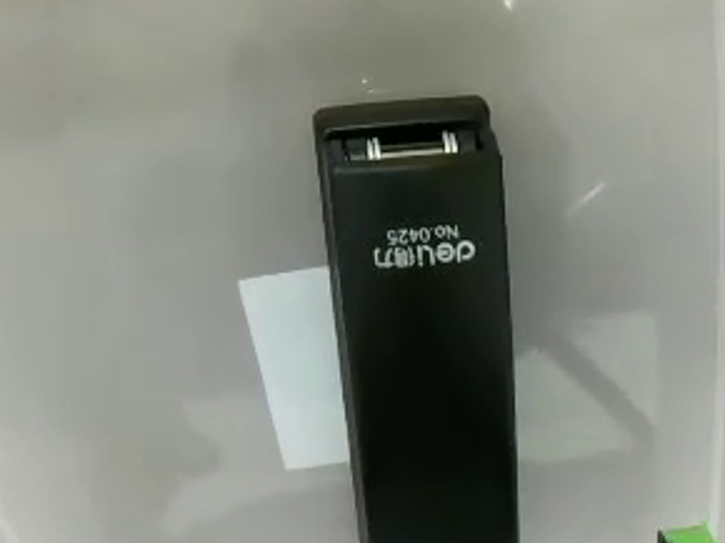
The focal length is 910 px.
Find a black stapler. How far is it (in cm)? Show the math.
Pixel: (421, 404)
Edge pixels: (346, 417), (513, 399)
Span in pixels = √((513 - 346)² + (417 - 399)²) = 168 px
Real span ≈ 2.8 cm
Distance = focal length × real span / span in pixels = 910 × 2.8 / 168 = 15.2 cm
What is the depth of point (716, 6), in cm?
16.2
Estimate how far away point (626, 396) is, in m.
0.205
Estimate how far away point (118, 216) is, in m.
0.174
